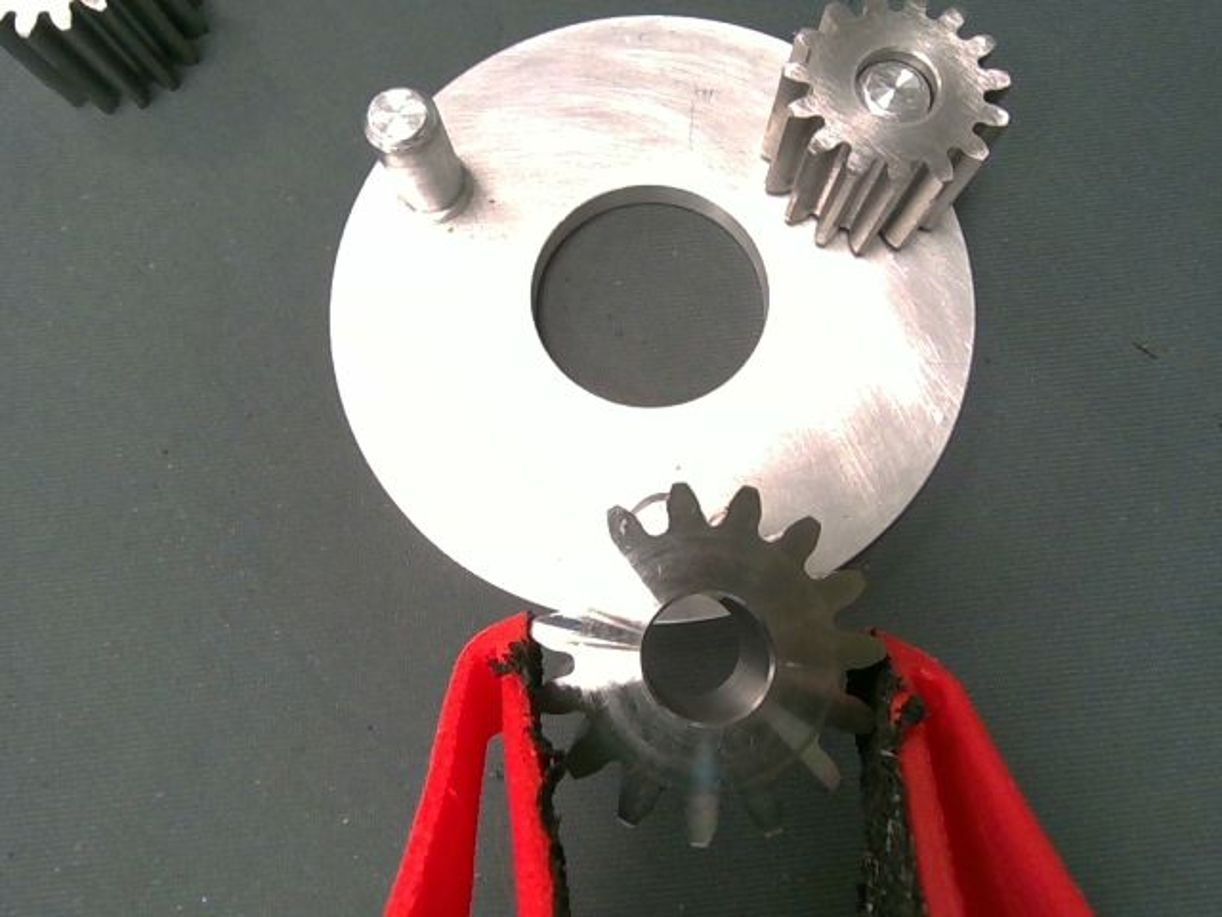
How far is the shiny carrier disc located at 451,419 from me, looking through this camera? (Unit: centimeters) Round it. 15 centimeters
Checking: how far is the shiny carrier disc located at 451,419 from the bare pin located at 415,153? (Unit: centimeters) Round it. 5 centimeters
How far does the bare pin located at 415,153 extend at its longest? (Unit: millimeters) 27 millimeters
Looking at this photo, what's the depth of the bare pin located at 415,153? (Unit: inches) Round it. 5 inches
